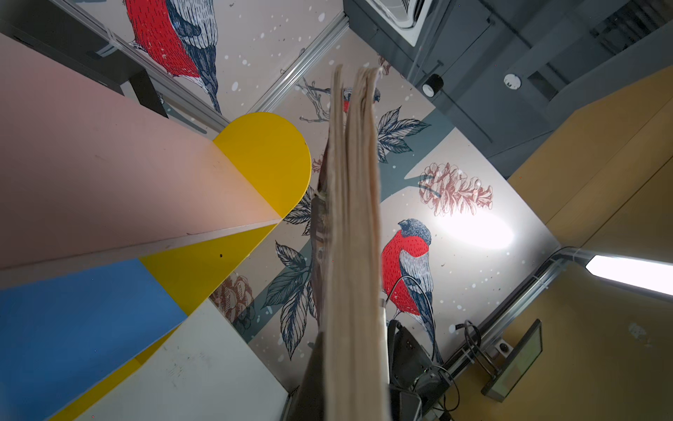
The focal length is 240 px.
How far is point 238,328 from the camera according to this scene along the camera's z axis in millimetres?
820

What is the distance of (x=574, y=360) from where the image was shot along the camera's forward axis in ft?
2.638

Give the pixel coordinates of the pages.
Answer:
(353, 218)

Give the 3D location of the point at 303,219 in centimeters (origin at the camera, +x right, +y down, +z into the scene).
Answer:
(-10.6, 4.6, 80.0)

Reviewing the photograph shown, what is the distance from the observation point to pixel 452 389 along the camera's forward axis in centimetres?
79.5

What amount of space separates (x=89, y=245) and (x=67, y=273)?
13 mm

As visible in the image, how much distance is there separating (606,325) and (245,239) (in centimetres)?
118.5

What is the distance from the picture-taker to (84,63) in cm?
36.4

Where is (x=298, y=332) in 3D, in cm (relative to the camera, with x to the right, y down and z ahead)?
(-12.5, 40.0, 80.0)

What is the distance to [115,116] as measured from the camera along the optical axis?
0.225 meters

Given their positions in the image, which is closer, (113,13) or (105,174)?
(105,174)

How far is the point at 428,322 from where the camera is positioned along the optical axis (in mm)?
773

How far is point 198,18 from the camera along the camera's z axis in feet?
1.611

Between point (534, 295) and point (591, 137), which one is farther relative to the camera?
point (591, 137)

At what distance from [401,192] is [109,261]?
28.62 inches

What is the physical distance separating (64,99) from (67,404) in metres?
0.310

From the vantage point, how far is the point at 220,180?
0.336 m

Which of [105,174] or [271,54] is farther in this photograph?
[271,54]
